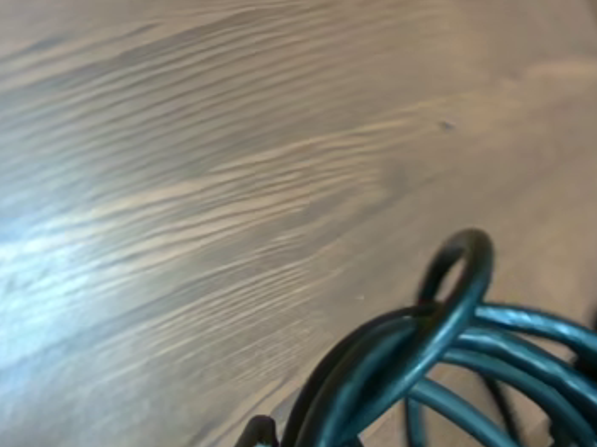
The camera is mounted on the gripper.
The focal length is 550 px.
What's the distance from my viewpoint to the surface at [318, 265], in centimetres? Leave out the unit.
45.0
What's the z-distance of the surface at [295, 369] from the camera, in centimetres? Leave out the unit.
41.4
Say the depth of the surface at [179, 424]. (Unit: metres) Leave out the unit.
0.358
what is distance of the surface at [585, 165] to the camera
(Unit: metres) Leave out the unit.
0.710
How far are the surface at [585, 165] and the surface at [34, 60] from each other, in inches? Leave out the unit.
25.3
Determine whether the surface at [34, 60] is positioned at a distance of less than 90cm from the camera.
Yep.
